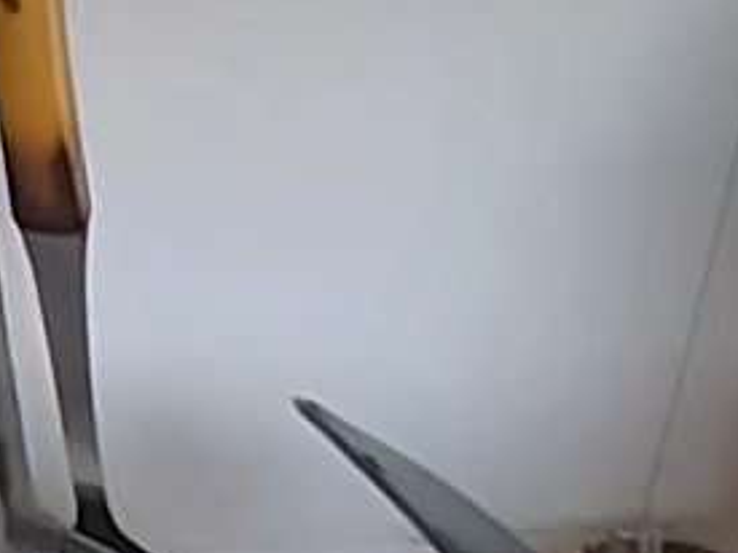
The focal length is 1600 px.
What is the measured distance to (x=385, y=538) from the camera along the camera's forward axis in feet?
2.053

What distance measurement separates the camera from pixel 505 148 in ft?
1.725

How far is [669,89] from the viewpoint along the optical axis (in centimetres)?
51.7

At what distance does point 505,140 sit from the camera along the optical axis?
1.716 ft

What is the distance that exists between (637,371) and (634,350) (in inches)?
0.42

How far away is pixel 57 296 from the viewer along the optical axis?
0.500 meters

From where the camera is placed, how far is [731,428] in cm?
64.7

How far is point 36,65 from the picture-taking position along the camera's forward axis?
43.7 centimetres

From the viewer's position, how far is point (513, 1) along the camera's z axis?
0.441 metres

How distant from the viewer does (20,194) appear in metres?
0.473

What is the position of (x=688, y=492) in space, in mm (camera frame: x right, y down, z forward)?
(130, 88, 661)

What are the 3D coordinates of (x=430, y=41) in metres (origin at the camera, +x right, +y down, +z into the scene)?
(0.017, -0.066, 0.457)

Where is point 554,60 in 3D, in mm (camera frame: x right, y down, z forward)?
(54, -63, 483)
